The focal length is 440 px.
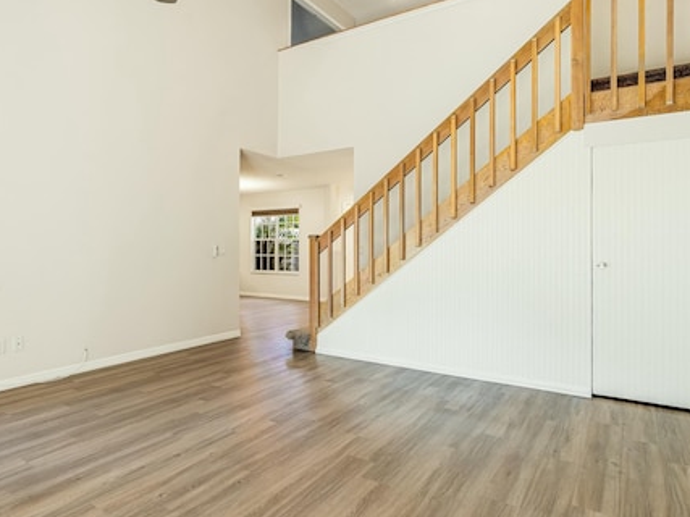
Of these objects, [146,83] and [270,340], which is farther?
[270,340]

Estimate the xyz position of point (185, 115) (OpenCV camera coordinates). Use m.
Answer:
(-1.71, -1.52, 4.50)

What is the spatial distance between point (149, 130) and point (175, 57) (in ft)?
2.82

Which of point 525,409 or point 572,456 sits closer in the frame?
point 572,456

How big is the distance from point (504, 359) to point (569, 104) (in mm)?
1993

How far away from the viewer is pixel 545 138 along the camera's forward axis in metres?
3.49

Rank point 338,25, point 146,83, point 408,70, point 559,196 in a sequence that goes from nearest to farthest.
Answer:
point 559,196
point 146,83
point 408,70
point 338,25

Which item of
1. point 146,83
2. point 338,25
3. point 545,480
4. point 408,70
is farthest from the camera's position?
point 338,25

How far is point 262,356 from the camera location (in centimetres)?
440

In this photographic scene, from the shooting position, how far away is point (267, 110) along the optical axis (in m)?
5.52

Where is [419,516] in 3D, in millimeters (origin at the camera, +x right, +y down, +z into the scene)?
(285, 1032, 1869)

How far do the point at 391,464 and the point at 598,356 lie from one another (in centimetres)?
191

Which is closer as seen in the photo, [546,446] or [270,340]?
[546,446]

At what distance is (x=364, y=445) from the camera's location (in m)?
2.50

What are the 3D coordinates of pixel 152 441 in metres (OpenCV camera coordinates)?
(-1.09, 1.03, 2.44)

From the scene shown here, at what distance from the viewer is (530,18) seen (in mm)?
4289

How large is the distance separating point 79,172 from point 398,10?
6406 mm

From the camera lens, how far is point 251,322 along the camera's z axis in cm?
634

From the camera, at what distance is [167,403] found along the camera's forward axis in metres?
3.04

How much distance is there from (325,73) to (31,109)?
3241 mm

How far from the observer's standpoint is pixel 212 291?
16.1 feet

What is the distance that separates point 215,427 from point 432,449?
4.12 feet

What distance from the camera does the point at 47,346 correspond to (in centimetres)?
349
